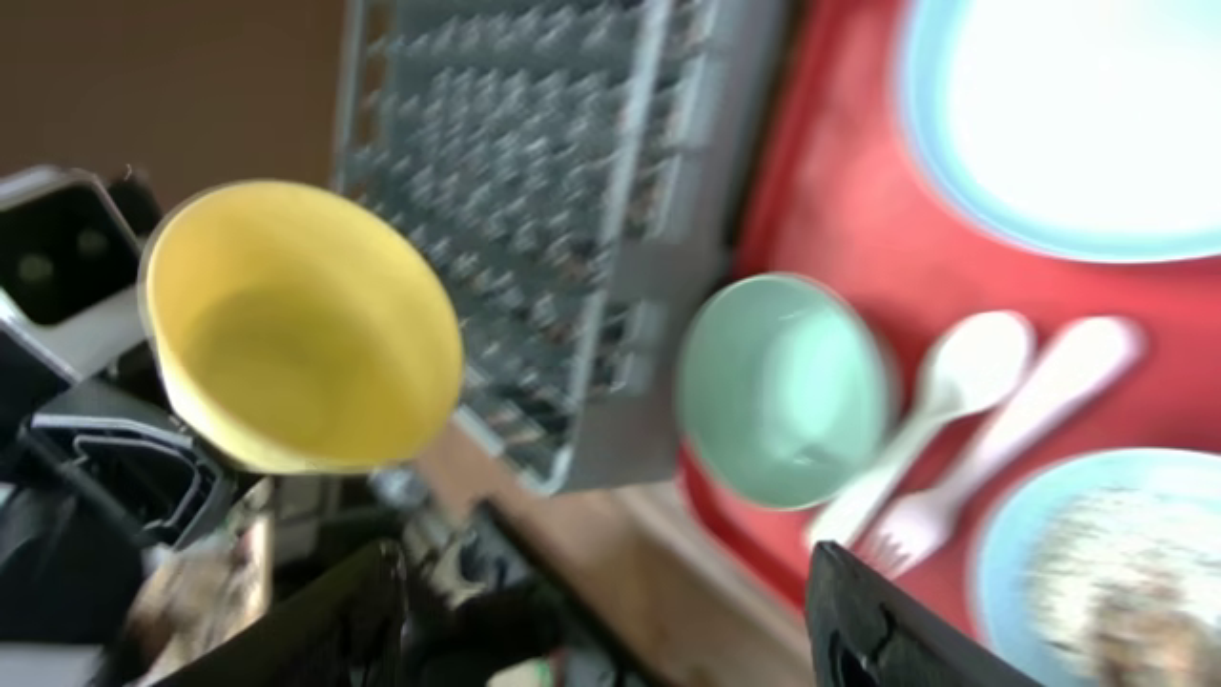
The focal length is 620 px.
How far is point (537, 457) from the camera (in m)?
0.418
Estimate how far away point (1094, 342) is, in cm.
24.4
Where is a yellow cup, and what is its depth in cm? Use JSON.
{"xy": [302, 323], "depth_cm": 17.7}
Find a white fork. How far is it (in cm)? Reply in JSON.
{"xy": [1096, 346], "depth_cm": 24.3}
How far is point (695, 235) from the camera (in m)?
0.358
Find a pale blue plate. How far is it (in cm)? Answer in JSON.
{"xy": [1179, 474], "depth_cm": 20.9}
